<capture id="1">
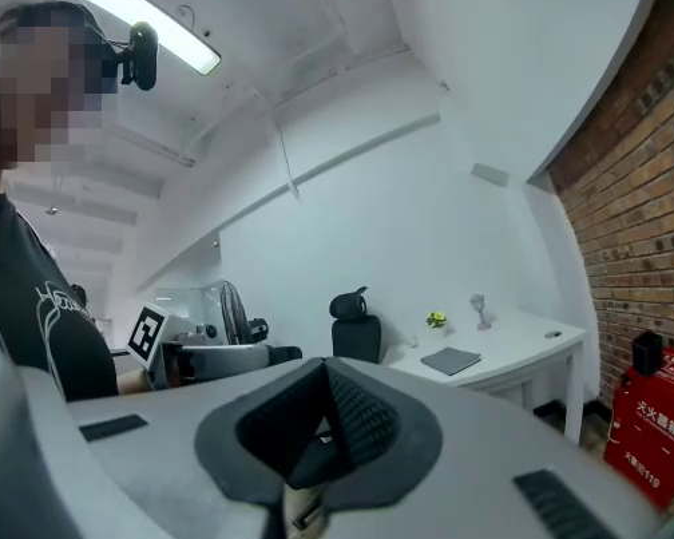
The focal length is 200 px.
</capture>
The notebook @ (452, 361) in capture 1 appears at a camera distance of 0.684 metres.
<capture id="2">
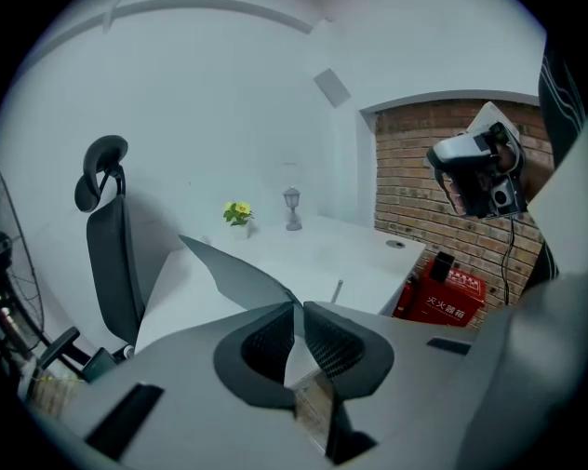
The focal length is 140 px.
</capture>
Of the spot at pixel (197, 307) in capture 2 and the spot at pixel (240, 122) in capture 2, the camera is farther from the spot at pixel (240, 122) in capture 2.
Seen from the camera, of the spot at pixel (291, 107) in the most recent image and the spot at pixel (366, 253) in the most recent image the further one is the spot at pixel (291, 107) in the most recent image.
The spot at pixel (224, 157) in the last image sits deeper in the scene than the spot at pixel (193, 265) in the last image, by 0.123 metres.
